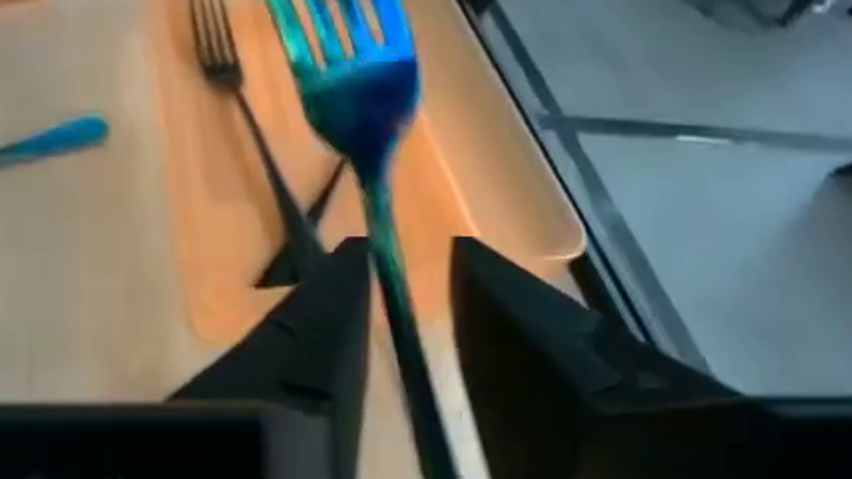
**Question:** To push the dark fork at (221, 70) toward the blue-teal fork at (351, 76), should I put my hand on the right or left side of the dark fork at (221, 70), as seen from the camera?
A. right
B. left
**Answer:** B.

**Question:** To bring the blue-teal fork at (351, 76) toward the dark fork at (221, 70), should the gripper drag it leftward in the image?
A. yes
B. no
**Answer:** A.

